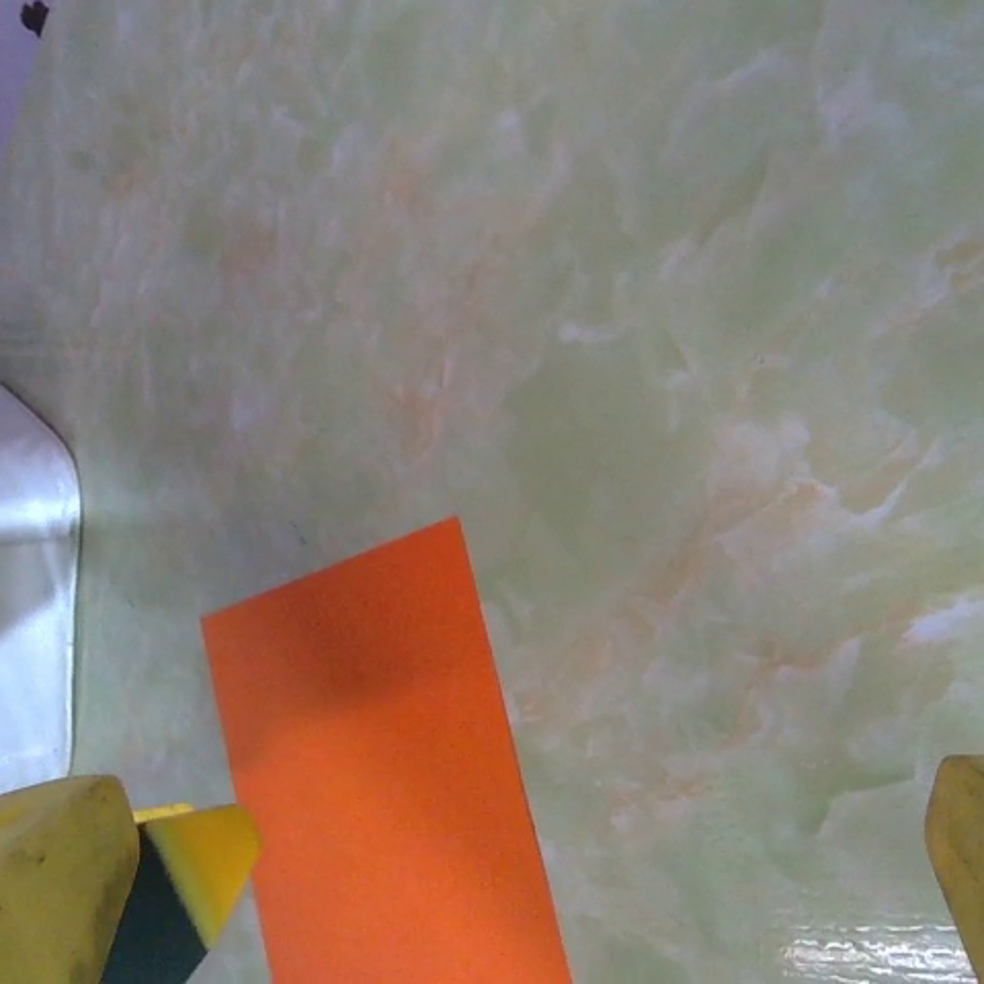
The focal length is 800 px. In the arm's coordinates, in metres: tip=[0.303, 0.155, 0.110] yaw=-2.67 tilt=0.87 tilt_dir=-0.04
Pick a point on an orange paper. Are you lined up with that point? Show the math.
Orange paper: pixel (370, 743)
Spot straight below the gripper: (874, 650)
Offset right in the image: about -0.178 m
Offset up in the image: about -0.061 m
Image right, in the arm's axes = (cos(yaw), sin(yaw)) = (cos(-2.67), sin(-2.67)) = (-0.891, -0.454)
Image up, in the arm's axes = (-sin(yaw), cos(yaw)) = (0.454, -0.891)
Move = offset right * image right + offset up * image up = -0.178 * (-0.891, -0.454) + (-0.061) * (0.454, -0.891) = (0.131, 0.135) m
New position = tip + move = (0.303, 0.155) + (0.131, 0.135) = (0.434, 0.290) m
Distance to move = sqrt(0.131^2 + 0.135^2) = 0.188 m
Lined up (within 0.02 m)? 0.188 >= 0.02, so no
